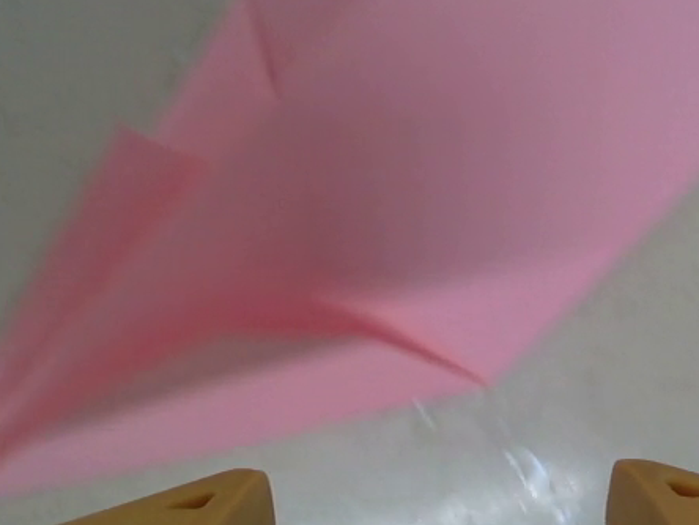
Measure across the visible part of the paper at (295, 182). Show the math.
Real size ≈ 10.5 cm
Edge pixels: (224, 18), (392, 405)
Size in pixels = √((392 − 224)² + (405 − 18)²) = 422 px
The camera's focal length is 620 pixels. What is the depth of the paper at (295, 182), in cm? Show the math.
Depth = focal length × real size / size in pixels = 620 × 10.5 / 422 = 15.4 cm
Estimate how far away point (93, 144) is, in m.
0.138
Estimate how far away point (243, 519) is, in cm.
8.2
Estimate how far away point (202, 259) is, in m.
0.146
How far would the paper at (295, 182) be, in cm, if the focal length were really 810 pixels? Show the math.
Depth = focal length × real size / size in pixels = 810 × 10.5 / 422 = 20.2 cm
